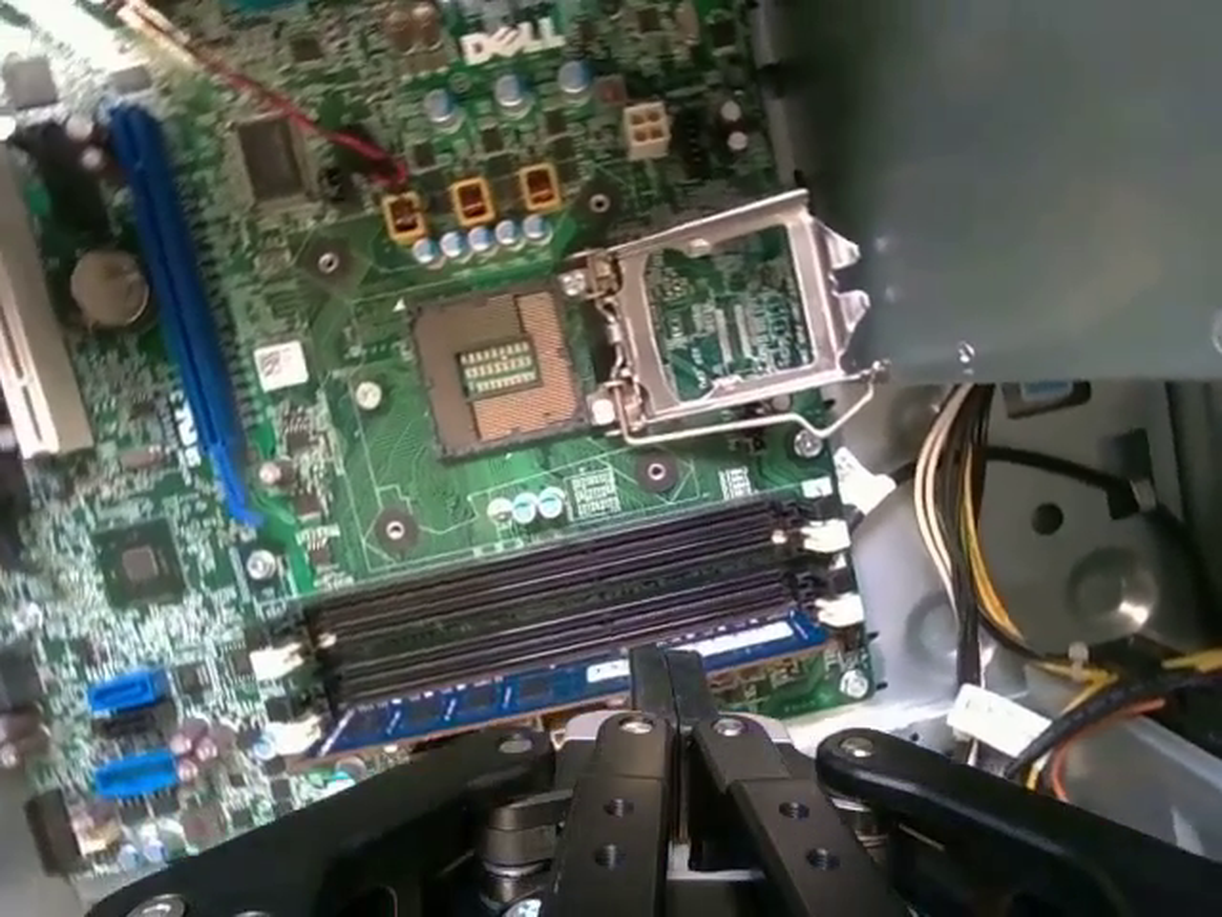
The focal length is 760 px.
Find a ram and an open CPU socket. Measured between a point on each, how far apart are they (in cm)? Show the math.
Ram: pixel (556, 698), depth ≈ 18.9 cm
Open CPU socket: pixel (501, 369), depth ≈ 20.6 cm
Gap across the image ≈ 8.6 cm
Depth gap = 20.6 - 18.9 = 1.7 cm
Straight-line distance = √(gap across the image² + depth gap²) = √(8.6² + 1.7²) = 8.8 cm
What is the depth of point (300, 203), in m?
0.20
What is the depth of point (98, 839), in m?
0.21
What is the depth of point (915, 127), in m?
0.14
